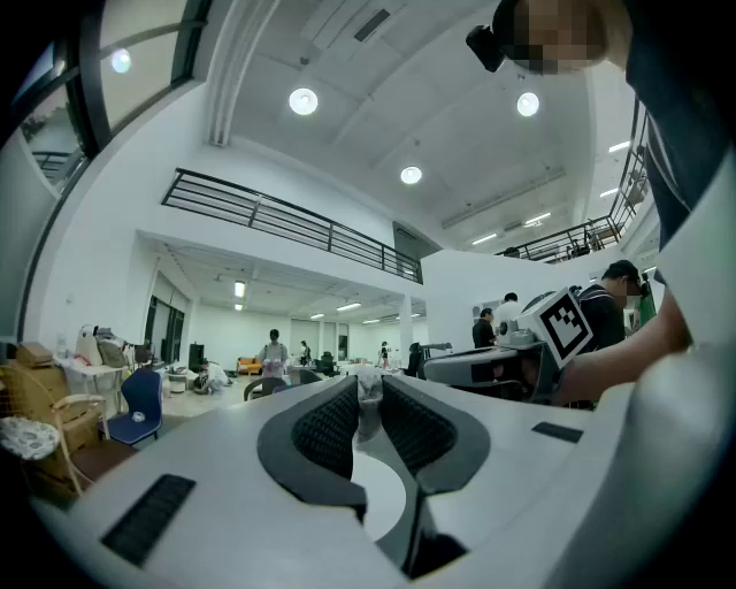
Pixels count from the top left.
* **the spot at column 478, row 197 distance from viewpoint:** 634cm
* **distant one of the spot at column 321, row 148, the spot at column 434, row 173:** The spot at column 434, row 173
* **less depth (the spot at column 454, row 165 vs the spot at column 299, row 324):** The spot at column 454, row 165
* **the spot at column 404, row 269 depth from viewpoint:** 624cm
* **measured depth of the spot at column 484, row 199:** 643cm
